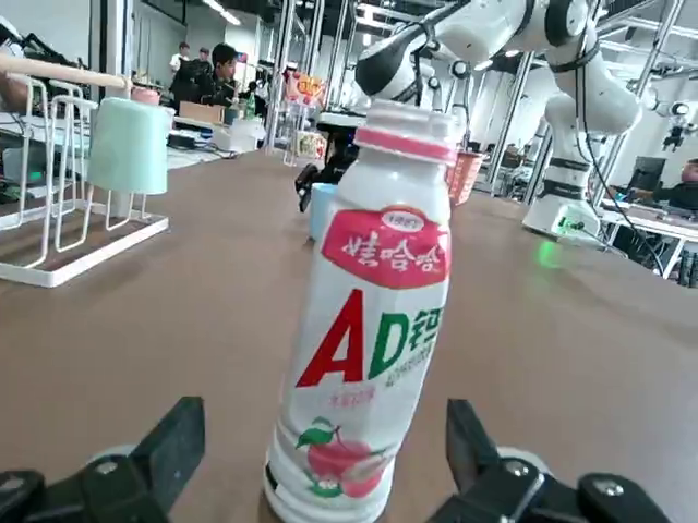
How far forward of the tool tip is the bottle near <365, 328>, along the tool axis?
Around 1.1 cm forward.

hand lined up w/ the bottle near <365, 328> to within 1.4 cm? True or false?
False.

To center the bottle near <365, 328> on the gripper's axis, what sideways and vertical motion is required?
You'd move 1.4 cm right and 2.6 cm up.

